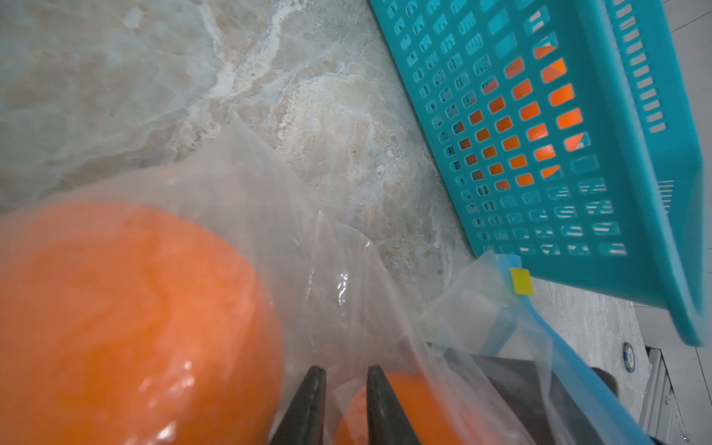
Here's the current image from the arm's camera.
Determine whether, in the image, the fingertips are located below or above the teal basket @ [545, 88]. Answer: below
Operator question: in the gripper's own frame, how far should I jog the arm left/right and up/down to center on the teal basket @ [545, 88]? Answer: 3.6 inches to the right, 3.6 inches up
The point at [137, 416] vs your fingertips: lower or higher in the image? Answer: lower
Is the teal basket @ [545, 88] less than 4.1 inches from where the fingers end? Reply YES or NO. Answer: NO
